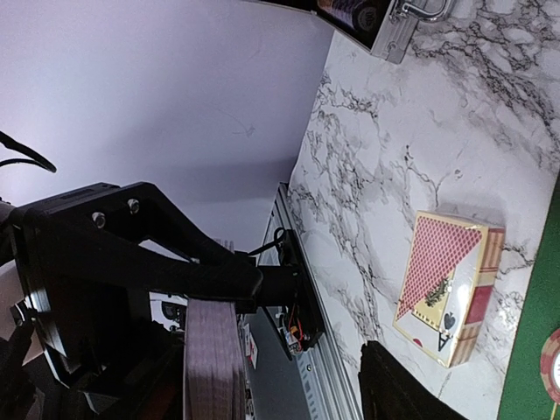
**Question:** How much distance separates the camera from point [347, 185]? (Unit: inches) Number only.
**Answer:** 13.4

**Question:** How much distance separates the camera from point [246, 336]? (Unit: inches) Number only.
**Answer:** 31.3

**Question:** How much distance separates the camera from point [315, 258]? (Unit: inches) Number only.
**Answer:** 16.2

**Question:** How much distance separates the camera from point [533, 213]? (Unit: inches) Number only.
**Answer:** 4.8

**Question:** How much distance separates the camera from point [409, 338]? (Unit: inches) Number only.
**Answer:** 7.3

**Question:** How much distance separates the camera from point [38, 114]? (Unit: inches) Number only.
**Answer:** 16.0

